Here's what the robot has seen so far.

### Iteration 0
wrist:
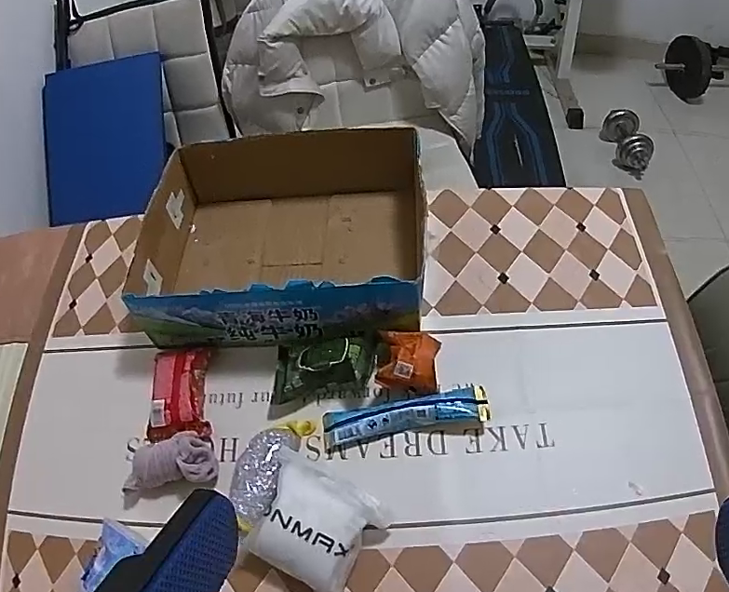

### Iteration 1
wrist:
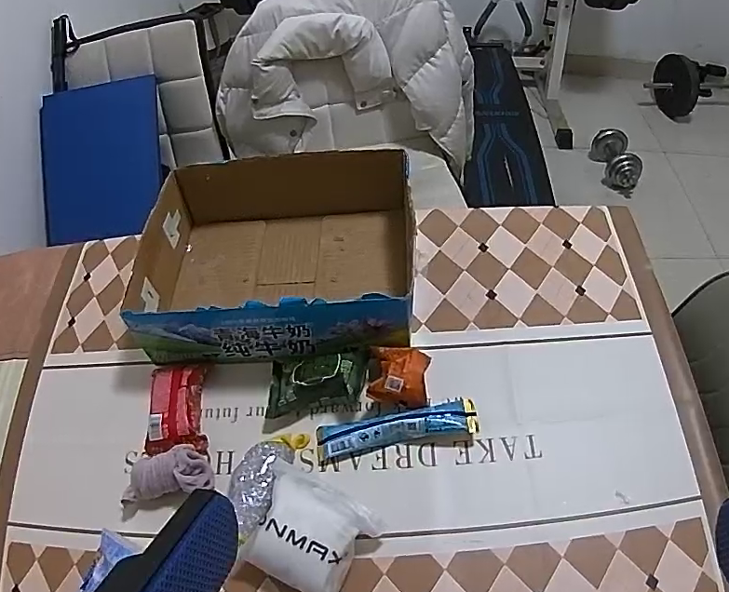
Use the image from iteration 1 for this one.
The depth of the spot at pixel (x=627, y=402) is sixty-six centimetres.
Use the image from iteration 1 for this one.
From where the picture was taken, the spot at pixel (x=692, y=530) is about fifty-five centimetres away.
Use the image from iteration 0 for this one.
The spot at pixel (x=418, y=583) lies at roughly fifty-five centimetres from the camera.
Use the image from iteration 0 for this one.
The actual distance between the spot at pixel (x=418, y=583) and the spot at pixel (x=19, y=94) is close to one hundred twenty-one centimetres.
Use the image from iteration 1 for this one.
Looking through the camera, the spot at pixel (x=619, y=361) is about seventy centimetres away.
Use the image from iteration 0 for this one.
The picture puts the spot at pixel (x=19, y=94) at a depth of one hundred three centimetres.
